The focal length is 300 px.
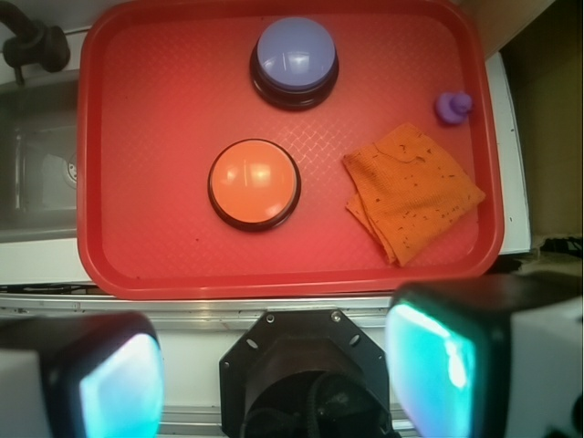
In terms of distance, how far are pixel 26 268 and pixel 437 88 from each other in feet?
1.637

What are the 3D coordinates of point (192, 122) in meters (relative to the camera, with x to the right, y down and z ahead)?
(-0.090, -0.108, 0.320)

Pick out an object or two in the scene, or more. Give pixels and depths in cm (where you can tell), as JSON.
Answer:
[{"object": "folded orange cloth", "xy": [411, 190], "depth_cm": 30.0}, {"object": "red tray", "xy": [155, 137], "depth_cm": 31.8}, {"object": "tiny glossy purple duck", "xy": [453, 107]}, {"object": "orange-topped button", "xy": [254, 180]}, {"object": "purple button", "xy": [295, 57], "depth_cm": 29.3}]

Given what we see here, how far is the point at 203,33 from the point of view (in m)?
0.328

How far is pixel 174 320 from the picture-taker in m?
0.305

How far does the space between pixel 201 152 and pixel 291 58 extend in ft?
0.432

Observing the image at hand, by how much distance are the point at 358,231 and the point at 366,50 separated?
0.664ft

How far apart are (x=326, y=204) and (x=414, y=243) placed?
96 millimetres

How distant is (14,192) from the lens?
318mm

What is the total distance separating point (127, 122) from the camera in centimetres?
31.9

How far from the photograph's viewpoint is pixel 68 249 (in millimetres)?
314

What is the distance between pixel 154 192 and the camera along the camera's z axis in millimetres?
314

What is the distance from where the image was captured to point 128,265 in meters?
0.308

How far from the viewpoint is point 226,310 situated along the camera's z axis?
306 mm

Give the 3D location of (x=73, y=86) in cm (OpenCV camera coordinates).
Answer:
(-23.2, -15.6, 32.3)
